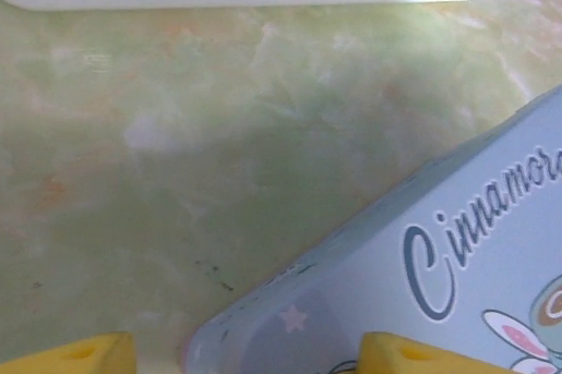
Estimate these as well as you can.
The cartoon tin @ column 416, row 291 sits 0.043 m from the gripper's fingertips.
